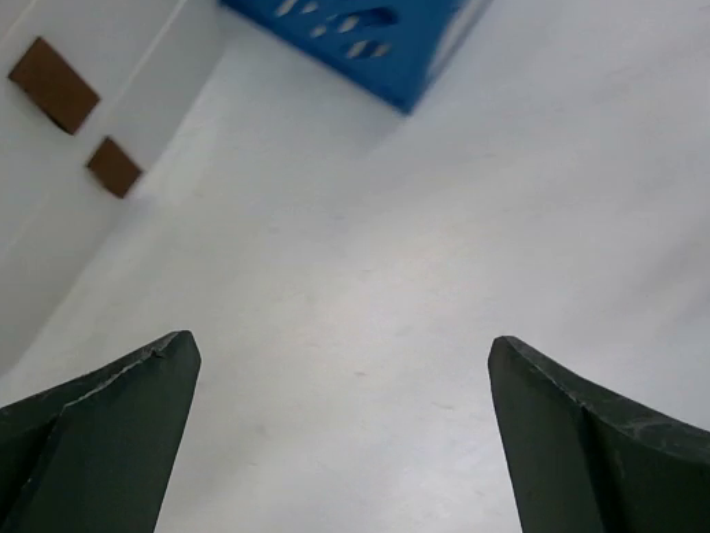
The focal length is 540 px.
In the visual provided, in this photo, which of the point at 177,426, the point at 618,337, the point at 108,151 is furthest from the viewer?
the point at 618,337

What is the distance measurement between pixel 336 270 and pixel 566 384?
247mm

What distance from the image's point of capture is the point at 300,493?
30.4 cm

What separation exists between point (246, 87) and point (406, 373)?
21.9 cm

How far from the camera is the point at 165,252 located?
33.3 centimetres

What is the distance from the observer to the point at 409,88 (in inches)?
13.60

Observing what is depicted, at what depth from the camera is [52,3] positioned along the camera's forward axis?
0.209m

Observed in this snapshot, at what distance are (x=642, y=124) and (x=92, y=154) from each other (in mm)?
372

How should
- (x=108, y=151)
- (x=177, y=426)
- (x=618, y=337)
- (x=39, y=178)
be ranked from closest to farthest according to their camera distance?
(x=177, y=426) → (x=39, y=178) → (x=108, y=151) → (x=618, y=337)

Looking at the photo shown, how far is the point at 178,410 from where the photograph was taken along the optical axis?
5.44 inches

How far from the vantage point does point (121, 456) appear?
10.5 cm

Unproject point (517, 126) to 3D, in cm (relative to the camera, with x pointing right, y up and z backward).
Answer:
(11.6, 10.0, -38.6)

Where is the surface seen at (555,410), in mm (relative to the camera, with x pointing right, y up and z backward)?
(37, -27, -98)

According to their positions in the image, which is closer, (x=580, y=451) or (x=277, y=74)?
(x=580, y=451)

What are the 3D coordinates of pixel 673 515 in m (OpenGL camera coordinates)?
(0.037, -0.029, -0.060)

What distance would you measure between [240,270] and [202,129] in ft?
0.328

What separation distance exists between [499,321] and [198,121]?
9.35 inches

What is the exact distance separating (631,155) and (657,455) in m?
0.379

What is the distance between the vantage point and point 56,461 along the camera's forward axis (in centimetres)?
8.4

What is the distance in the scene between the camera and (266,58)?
378mm

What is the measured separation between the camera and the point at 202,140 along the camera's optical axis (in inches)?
14.01

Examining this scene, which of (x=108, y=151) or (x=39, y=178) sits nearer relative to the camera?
(x=39, y=178)

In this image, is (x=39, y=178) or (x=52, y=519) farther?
(x=39, y=178)
